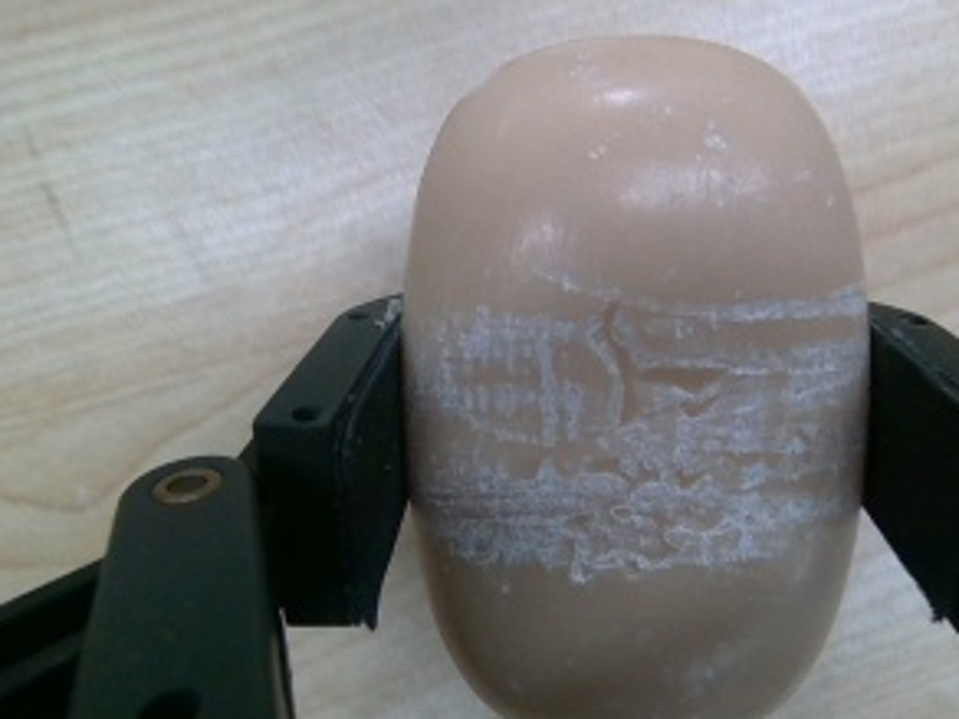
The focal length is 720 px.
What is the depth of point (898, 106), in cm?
12.5
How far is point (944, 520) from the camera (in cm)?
6.9
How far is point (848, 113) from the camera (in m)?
0.125
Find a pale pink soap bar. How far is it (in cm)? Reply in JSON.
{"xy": [638, 336], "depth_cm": 6.7}
